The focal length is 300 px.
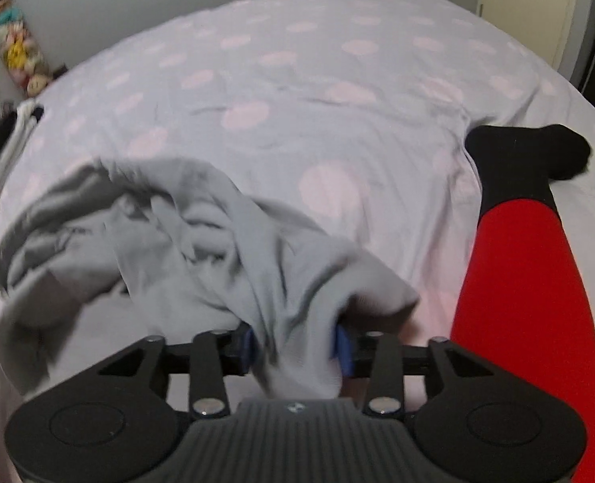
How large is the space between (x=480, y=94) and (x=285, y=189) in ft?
1.11

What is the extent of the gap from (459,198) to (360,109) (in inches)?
6.50

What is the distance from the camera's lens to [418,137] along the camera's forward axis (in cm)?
30.0

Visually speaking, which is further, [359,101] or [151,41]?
[151,41]

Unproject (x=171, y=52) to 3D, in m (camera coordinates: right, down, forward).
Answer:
(-0.307, -0.459, 0.567)

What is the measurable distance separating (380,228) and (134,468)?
0.789ft

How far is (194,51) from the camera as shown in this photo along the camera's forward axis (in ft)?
1.75

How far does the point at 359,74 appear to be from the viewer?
0.38 m

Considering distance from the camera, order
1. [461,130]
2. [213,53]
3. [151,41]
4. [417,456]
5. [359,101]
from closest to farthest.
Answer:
[417,456], [461,130], [359,101], [213,53], [151,41]

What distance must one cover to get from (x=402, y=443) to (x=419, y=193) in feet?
0.83

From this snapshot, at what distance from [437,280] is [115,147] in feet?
1.49

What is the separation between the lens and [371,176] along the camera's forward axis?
27.7cm

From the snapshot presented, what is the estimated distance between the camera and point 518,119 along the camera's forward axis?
12.32 inches

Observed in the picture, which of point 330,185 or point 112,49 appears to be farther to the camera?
point 112,49

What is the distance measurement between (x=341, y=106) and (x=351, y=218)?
0.568ft

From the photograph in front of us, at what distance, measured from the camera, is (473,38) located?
467 mm

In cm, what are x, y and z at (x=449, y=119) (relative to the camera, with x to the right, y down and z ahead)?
(18.9, -15.3, 31.4)

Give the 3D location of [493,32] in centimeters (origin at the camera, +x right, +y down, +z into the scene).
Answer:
(51.3, -55.4, 50.3)

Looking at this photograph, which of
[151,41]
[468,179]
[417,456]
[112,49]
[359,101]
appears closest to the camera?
[417,456]

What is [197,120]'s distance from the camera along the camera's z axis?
1.210 ft

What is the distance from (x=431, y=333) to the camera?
0.20 m

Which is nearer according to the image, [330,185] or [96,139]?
[330,185]

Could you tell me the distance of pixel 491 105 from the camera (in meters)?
0.33
